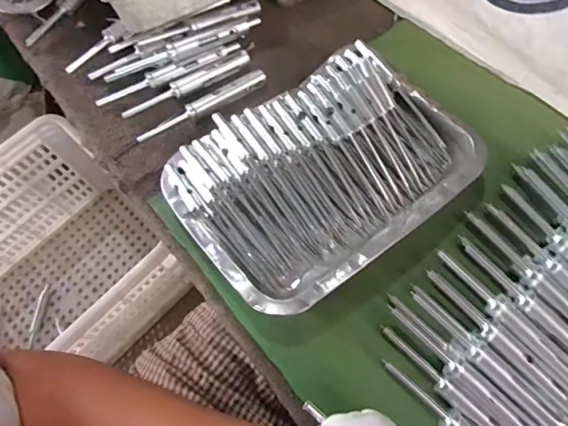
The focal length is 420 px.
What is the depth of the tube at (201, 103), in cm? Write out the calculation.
Edges: (137, 141), (265, 74)
Physical size ~ 14.9 cm
Size in the image = sqrt((265 - 137)**2 + (141 - 74)**2) = 144 px
Depth = focal length * physical size / size in the image = 420 * 14.9 / 144 = 43.5 cm
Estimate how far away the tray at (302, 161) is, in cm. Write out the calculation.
Edges: (211, 262), (426, 97)
Physical size ~ 24.3 cm
Size in the image = sqrt((426 - 211)**2 + (262 - 97)**2) = 271 px
Depth = focal length * physical size / size in the image = 420 * 24.3 / 271 = 37.7 cm
